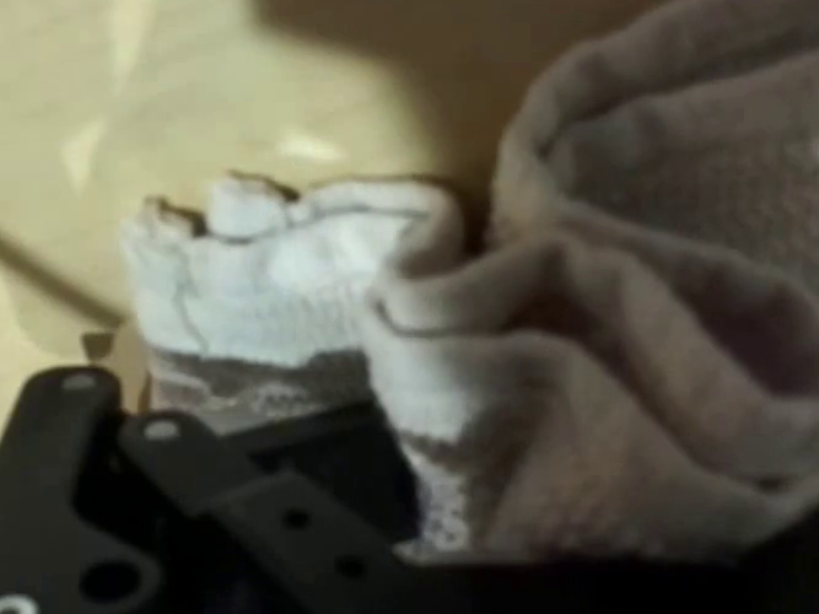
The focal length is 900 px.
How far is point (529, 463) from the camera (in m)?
0.117
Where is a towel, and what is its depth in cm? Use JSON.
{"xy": [774, 224], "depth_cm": 12.1}
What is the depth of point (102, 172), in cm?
13.1
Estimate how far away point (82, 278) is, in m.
0.144
